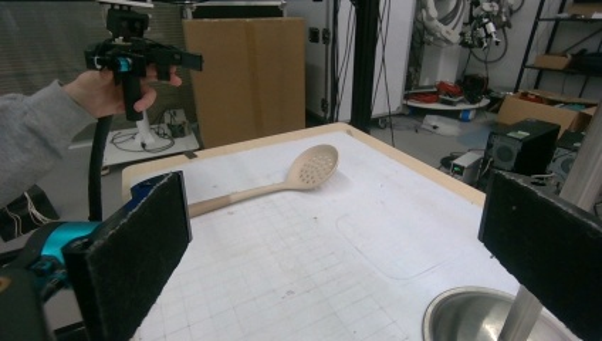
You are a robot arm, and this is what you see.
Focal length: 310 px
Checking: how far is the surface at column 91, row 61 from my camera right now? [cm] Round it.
40cm
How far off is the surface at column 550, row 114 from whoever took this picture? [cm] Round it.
262cm
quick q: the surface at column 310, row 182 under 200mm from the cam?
No
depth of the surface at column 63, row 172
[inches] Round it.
90in
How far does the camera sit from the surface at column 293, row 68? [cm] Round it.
219cm
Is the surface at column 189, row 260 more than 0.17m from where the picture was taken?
Yes
